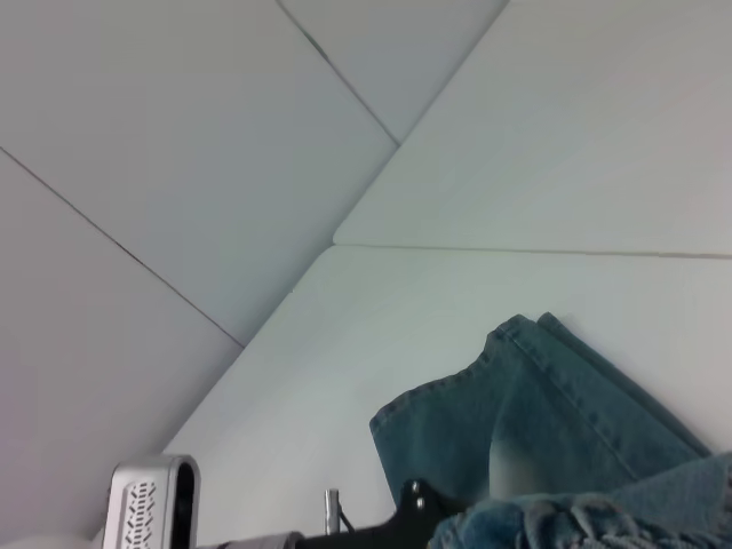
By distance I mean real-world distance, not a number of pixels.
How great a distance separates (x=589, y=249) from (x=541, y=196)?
124 mm

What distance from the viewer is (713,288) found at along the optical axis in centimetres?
49.2

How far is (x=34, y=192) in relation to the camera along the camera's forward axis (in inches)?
32.14

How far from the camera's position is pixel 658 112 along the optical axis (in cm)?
67.2

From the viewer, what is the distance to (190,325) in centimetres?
94.6

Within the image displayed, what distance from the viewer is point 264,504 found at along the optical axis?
2.250ft

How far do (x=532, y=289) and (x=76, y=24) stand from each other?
609 mm

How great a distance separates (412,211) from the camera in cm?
90.1

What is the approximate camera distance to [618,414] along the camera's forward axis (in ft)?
1.489

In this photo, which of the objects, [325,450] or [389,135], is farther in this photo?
[389,135]

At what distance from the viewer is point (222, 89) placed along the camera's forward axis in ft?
3.027

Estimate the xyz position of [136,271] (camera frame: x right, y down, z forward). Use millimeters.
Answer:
(-304, -6, 895)

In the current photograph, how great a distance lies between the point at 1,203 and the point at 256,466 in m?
0.418

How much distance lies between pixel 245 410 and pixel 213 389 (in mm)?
127

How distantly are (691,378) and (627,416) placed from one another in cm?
5.1

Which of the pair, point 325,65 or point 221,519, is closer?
point 221,519

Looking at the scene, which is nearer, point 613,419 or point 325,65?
point 613,419

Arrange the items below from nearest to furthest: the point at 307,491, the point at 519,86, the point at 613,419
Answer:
1. the point at 613,419
2. the point at 307,491
3. the point at 519,86

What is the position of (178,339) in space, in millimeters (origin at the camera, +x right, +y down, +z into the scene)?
(-263, 85, 939)

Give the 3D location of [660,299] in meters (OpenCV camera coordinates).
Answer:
(0.213, 0.017, 0.518)

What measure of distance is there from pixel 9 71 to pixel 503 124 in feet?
1.914

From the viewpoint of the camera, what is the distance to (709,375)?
1.470ft

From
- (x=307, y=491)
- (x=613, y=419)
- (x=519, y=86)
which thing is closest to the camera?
(x=613, y=419)
